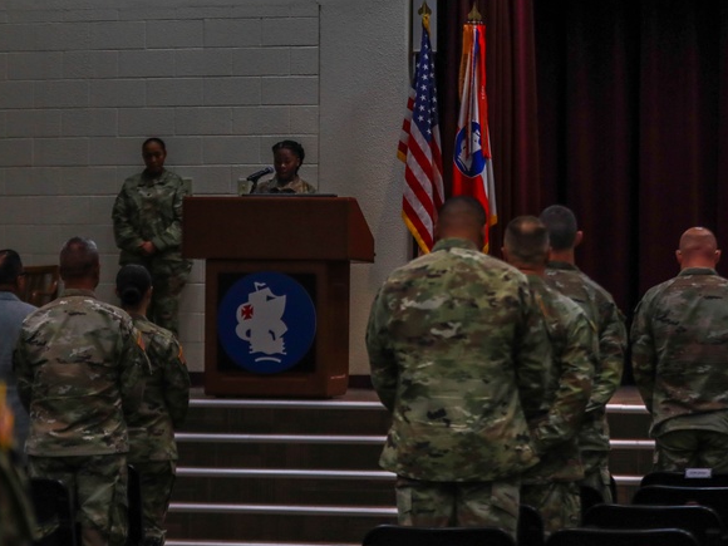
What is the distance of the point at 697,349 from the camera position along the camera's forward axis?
244 inches

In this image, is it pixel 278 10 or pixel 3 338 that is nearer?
pixel 3 338

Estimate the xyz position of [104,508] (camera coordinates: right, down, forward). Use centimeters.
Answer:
(-101, 92, 551)

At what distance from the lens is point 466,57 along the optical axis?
31.5ft

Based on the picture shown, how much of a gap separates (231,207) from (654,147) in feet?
12.4

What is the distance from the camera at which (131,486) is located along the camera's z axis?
5740 mm

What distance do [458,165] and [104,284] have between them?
9.82 ft

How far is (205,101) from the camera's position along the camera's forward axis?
10.4 meters

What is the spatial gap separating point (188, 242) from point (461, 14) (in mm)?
2993

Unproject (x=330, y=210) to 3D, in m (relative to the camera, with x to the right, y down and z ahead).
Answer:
(-0.19, -0.37, 8.28)

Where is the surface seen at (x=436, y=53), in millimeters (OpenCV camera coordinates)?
(518, -1576, 10134)

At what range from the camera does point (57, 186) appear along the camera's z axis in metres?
10.6

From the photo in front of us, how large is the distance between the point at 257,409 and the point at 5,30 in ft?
13.8

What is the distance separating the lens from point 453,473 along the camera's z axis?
4600 mm

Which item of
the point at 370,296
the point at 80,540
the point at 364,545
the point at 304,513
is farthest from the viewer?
the point at 370,296

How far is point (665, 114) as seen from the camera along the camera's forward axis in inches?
418

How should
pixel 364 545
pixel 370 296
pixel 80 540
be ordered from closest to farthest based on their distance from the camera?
pixel 364 545, pixel 80 540, pixel 370 296

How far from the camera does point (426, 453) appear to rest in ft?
15.2

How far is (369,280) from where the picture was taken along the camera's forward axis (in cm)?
1011

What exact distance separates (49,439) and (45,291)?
4.82 meters

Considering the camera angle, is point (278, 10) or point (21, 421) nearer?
point (21, 421)

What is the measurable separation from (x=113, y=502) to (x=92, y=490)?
114mm

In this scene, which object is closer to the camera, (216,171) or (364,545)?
(364,545)
